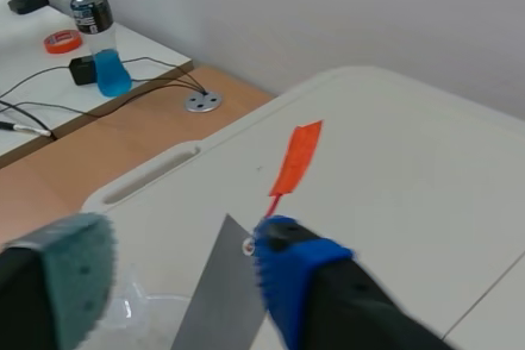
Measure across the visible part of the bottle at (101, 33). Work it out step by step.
Physical span ≈ 5.9 cm
Endpoints: (84, 39), (114, 30)
Span in pixels = √((114 − 84)² + (39 − 30)²) = 31 px
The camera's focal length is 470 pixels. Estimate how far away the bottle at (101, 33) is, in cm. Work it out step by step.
Depth = focal length × physical span ÷ span in pixels = 470 × 5.9 ÷ 31 = 89.5 cm
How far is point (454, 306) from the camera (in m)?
0.301
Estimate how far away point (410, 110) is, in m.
0.451
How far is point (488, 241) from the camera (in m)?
0.333
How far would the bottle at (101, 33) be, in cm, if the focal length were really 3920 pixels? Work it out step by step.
Depth = focal length × physical span ÷ span in pixels = 3920 × 5.9 ÷ 31 = 746.1 cm
